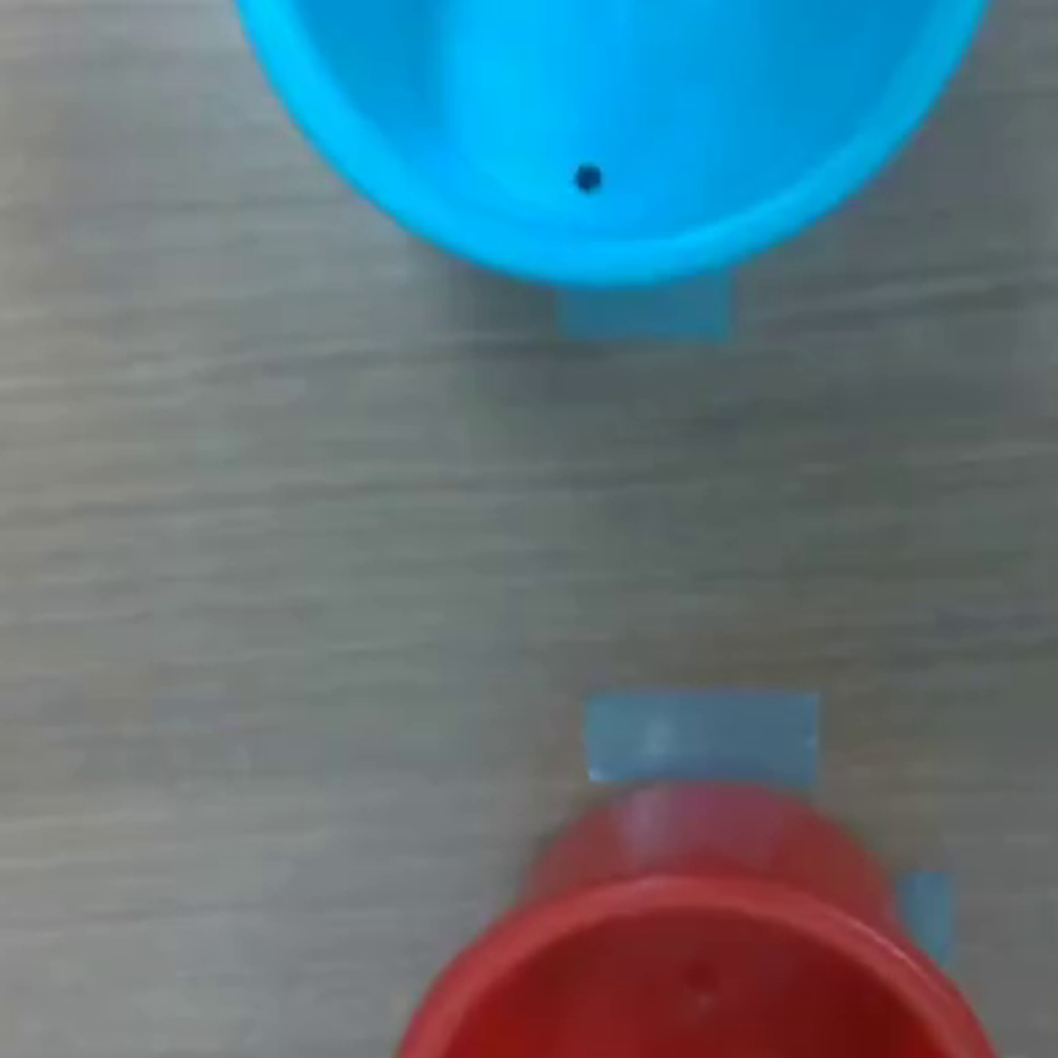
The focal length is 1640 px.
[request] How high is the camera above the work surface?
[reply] 0.297 meters.
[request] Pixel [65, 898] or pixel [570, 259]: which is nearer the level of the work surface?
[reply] Pixel [65, 898].
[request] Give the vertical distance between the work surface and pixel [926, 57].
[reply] 0.076 meters.
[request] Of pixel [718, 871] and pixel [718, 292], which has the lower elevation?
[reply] Pixel [718, 292].
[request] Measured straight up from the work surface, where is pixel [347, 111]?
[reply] 0.073 meters.
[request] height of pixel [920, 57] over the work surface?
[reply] 0.076 meters.
